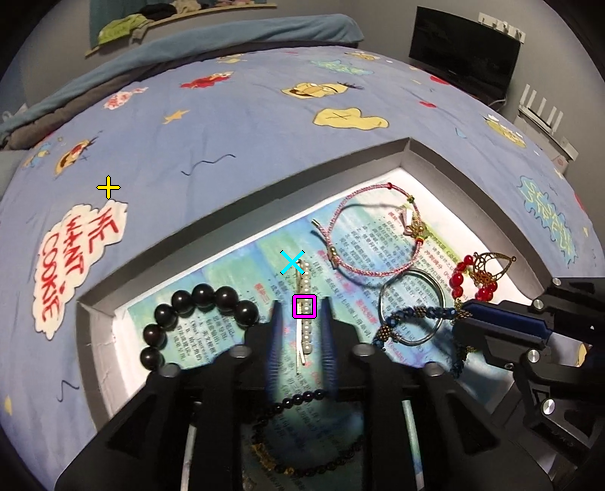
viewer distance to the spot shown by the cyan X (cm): 15
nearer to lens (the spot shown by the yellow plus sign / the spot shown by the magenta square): spot shown by the magenta square
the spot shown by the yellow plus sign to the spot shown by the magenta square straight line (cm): 26
